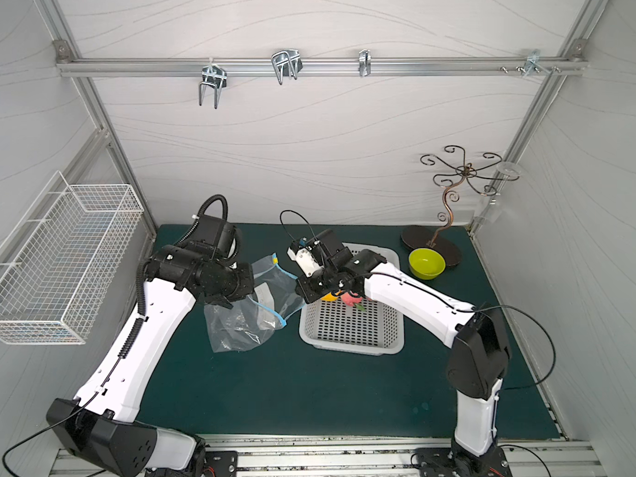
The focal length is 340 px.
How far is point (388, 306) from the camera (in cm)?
59.7
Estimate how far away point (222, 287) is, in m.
0.60
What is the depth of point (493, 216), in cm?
101.5
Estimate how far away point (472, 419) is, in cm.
59.5
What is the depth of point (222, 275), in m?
0.59
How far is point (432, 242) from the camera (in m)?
1.16
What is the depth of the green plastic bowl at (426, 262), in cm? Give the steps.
Real size ≈ 11.7 cm
Opposite edges: (413, 249), (439, 275)
Size in the image = √((439 − 413)² + (275 − 249)²) = 37 px
Distance = focal length × real size ÷ size in the image = 340 × 11.7 ÷ 37 = 107.5 cm
